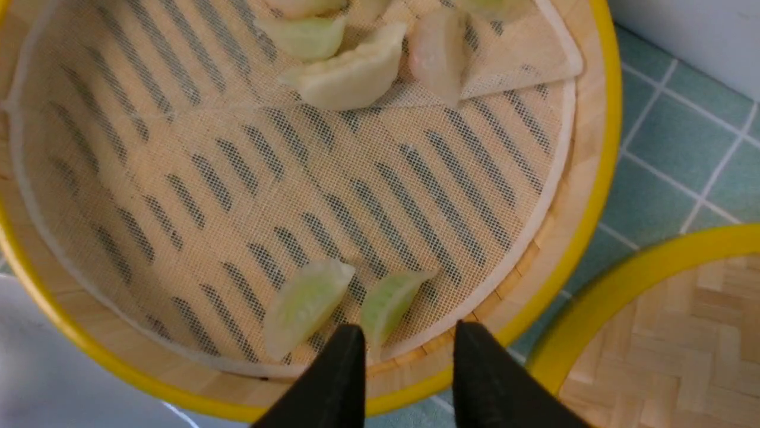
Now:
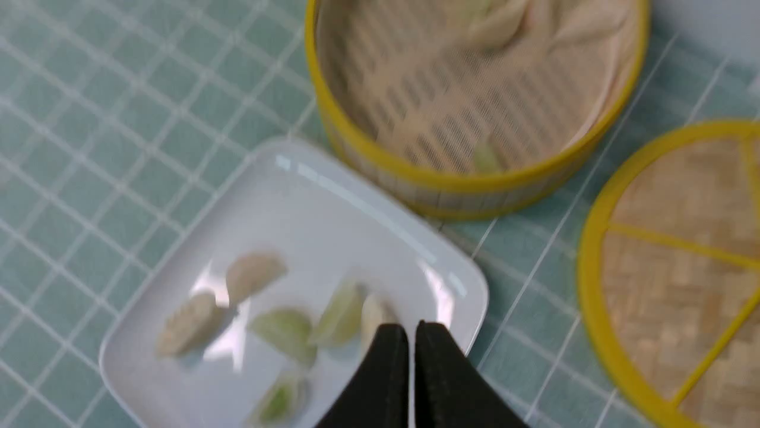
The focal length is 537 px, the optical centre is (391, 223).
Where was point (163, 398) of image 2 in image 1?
out of view
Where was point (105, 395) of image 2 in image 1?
out of view
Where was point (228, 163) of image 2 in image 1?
out of view
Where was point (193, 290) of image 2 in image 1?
out of view
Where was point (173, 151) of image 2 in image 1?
out of view
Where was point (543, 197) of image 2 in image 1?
hidden
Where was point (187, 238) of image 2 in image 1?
out of view
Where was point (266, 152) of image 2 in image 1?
out of view
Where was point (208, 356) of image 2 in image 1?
out of view
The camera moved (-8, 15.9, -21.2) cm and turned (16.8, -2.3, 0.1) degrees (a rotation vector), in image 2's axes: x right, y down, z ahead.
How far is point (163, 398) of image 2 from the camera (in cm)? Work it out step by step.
Same point in image 1: out of view, so can't triangulate
Depth by eye ~ 41.0 cm
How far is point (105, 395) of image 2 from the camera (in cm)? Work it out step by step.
Same point in image 1: out of view, so can't triangulate
Depth by eye ~ 41.9 cm
